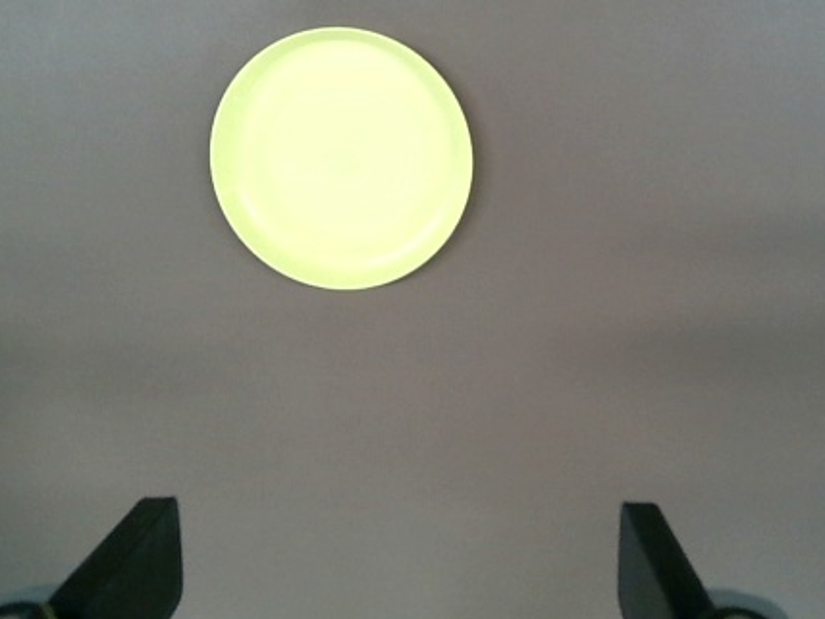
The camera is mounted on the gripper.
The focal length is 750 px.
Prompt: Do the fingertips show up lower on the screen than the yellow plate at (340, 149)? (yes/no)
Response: Yes.

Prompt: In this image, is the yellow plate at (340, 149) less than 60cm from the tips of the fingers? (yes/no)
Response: Yes.

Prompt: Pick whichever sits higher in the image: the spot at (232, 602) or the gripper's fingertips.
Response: The gripper's fingertips.

